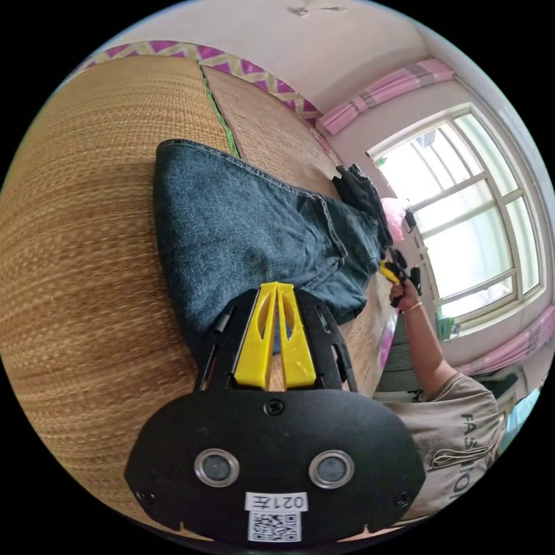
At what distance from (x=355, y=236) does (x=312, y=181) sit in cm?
26.2

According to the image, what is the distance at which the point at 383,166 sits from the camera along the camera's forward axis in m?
1.59

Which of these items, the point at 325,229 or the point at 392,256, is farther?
the point at 392,256

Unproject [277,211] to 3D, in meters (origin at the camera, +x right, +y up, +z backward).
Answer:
(-0.006, 0.137, -0.301)

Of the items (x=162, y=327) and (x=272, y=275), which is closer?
(x=162, y=327)

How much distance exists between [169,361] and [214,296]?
0.266 ft

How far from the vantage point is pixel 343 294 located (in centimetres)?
36.6

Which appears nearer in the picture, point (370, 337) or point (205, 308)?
point (205, 308)

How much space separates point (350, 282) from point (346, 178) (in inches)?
24.41

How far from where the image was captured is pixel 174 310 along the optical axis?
13.5cm

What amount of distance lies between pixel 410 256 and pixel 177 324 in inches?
88.40

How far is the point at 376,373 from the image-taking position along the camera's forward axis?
48.3 centimetres

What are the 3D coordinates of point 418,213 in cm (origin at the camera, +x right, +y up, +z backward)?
(175.8, 86.5, -150.1)

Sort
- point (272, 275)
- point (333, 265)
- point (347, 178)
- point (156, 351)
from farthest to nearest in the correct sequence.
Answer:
point (347, 178) > point (333, 265) > point (272, 275) > point (156, 351)

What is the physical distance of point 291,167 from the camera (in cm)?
46.9

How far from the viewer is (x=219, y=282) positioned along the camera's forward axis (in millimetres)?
176

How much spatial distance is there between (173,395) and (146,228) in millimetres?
170

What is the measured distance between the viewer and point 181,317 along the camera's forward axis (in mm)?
135

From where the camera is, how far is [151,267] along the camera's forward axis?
0.13 m

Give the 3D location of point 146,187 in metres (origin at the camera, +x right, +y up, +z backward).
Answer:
(-0.163, 0.114, -0.138)

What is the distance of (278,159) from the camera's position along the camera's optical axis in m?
0.42

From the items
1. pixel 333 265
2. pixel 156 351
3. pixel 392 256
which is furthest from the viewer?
pixel 392 256

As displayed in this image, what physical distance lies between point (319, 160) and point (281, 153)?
526mm
